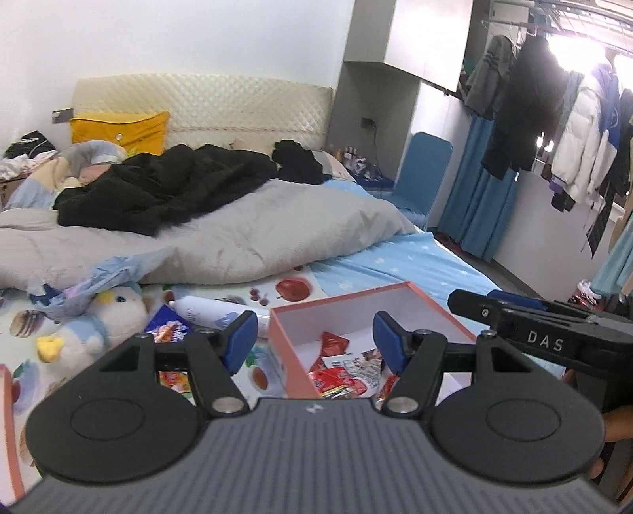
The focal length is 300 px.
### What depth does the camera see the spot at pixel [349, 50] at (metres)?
1.80 m

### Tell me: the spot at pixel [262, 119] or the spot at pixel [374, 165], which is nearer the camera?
the spot at pixel [262, 119]

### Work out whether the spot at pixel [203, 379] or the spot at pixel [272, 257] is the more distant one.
the spot at pixel [272, 257]

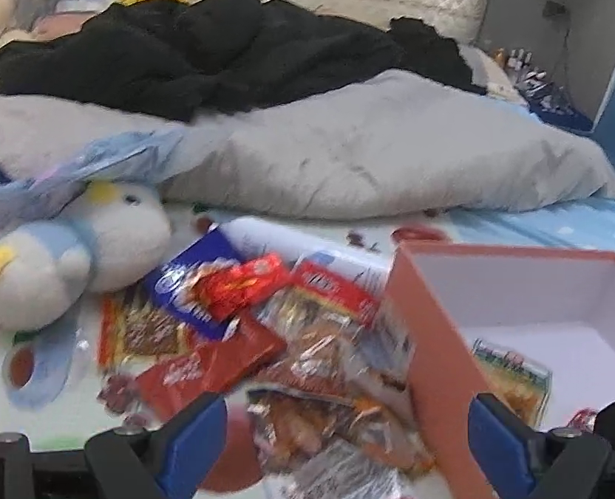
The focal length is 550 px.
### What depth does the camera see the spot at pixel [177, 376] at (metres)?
0.48 m

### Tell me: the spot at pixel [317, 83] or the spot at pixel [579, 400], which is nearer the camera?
the spot at pixel [579, 400]

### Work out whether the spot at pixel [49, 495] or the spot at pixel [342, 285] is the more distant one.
the spot at pixel [342, 285]

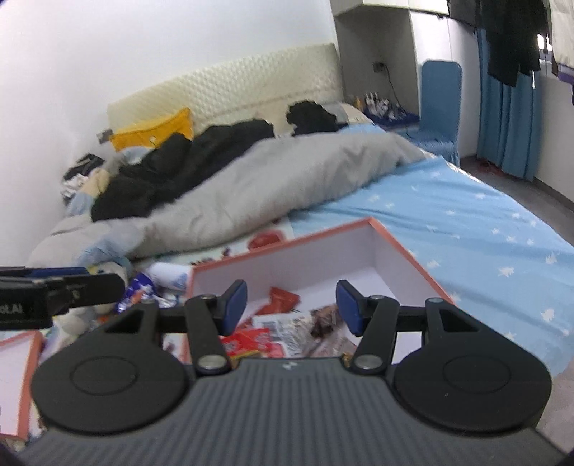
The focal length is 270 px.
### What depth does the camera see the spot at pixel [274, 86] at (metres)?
1.76 m

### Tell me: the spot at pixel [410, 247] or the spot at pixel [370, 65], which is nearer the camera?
the spot at pixel [410, 247]

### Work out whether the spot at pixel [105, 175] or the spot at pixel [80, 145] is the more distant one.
the spot at pixel [80, 145]

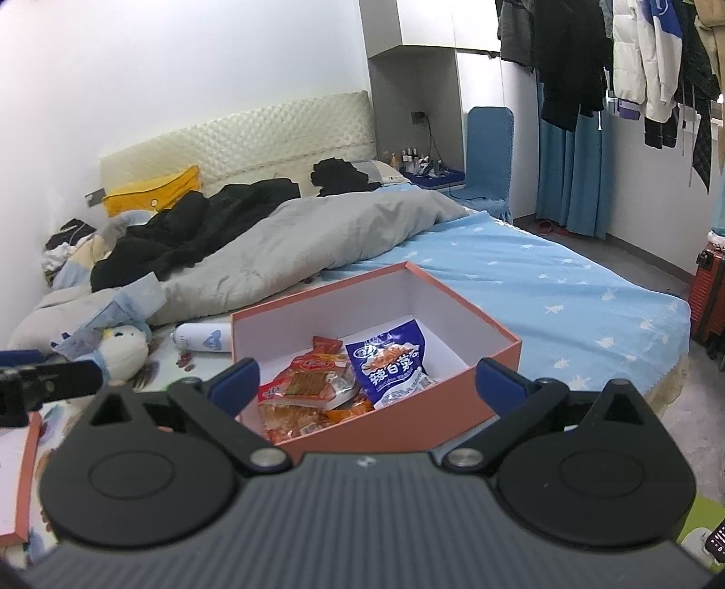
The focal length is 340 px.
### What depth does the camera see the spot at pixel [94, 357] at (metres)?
0.49 m

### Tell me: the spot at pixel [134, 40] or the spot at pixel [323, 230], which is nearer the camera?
the spot at pixel [323, 230]

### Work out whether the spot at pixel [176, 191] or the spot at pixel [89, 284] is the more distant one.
the spot at pixel [176, 191]

